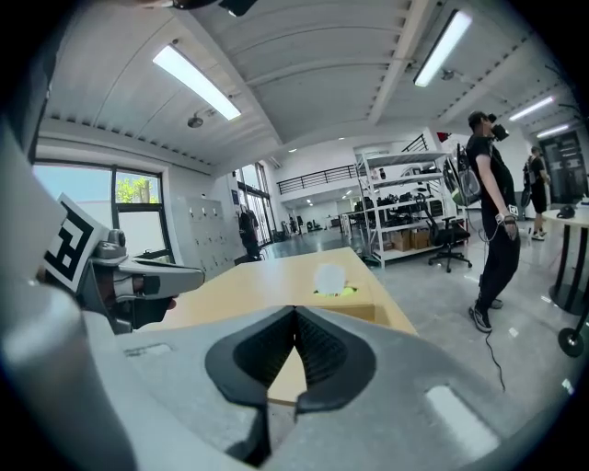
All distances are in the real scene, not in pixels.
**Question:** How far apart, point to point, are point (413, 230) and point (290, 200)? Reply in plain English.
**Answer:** The direct distance between point (413, 230) and point (290, 200) works out to 379cm.

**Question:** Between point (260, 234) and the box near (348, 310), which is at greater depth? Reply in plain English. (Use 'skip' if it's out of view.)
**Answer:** Depth comparison of point (260, 234) and the box near (348, 310): the farther is point (260, 234).

